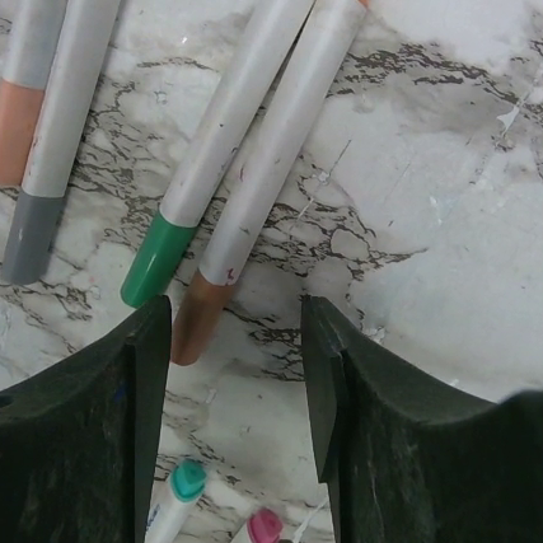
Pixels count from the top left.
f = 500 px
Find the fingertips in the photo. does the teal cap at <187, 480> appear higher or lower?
lower
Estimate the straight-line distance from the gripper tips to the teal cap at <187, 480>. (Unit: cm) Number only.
7.0
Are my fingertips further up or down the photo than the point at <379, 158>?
down
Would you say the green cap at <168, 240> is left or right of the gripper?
left
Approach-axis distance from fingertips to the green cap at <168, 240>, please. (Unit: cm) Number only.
1.3
